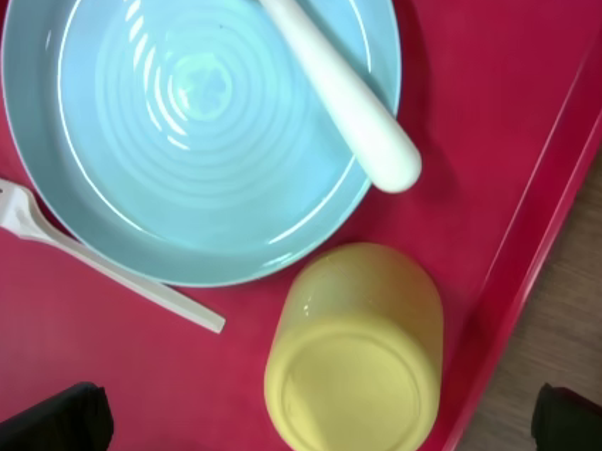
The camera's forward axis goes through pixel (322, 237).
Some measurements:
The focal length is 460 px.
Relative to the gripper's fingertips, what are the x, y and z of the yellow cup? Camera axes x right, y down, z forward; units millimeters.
(11, 1, 49)
